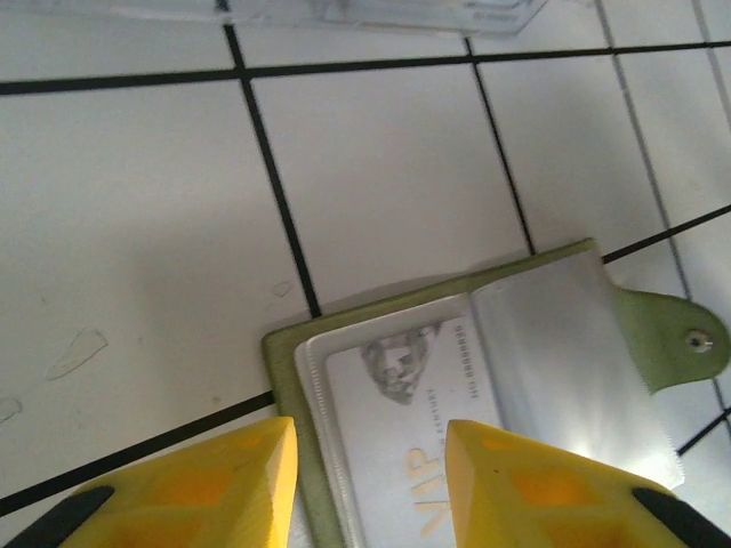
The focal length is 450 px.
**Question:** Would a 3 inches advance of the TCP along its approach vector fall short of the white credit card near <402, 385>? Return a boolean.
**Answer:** False

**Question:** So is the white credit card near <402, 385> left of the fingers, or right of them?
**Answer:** Right

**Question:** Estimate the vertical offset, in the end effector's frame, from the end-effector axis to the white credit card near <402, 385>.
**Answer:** Down by 0.9 inches

